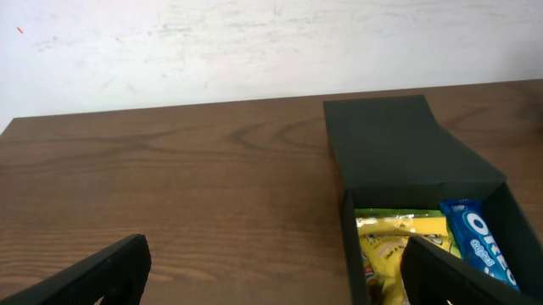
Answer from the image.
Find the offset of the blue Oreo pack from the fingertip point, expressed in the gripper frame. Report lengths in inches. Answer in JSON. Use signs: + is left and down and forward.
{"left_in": -9.8, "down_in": 7.0, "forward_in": 6.8}
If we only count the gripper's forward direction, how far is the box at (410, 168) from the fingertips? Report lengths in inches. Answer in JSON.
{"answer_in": 10.6}
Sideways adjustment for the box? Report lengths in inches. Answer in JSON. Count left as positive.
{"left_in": -7.6}
